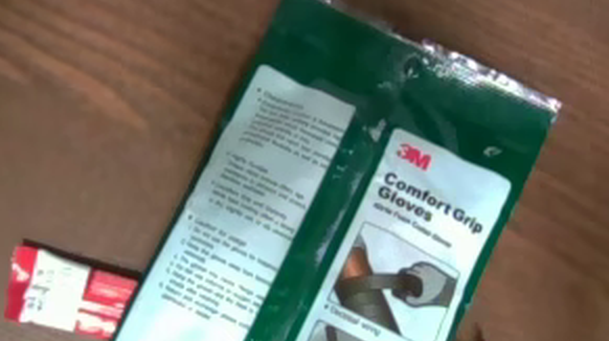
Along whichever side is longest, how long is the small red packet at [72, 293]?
That's around 2.1 inches.

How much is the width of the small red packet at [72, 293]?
Around 1.3 inches across.

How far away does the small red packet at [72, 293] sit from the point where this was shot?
12.0 inches, roughly.

